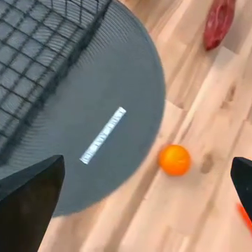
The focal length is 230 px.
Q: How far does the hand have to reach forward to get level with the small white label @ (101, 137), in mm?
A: ~209 millimeters
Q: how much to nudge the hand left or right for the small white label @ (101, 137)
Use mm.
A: left: 55 millimeters
